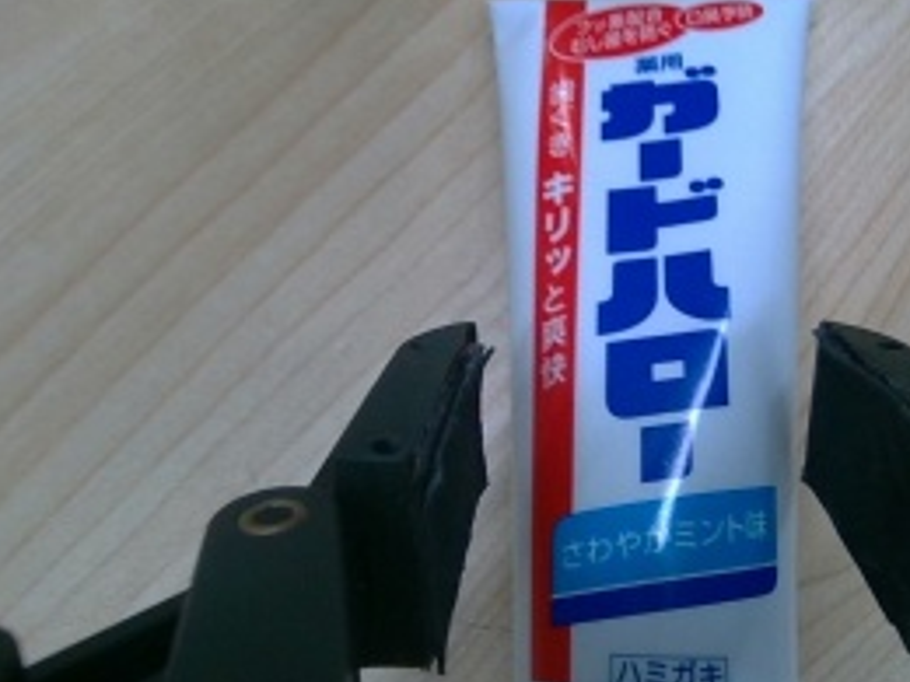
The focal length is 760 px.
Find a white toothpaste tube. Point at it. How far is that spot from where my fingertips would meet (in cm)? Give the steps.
Where the fingertips would meet: at (636, 382), depth ≈ 11.2 cm
White toothpaste tube: at (652, 85), depth ≈ 12.8 cm
Ahead = object depth − fingertip depth = 12.8 − 11.2 = 1.6 cm
Right of the fingertips ≈ 0.4 cm
Down from the fingertips ≈ -4.9 cm
Total distance = √(ahead² + right² + down²) = √(1.6² + 0.4² + (-4.9)²) = 5.2 cm
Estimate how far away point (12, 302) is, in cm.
14.6
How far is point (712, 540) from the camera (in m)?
0.100
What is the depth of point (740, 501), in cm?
10.2
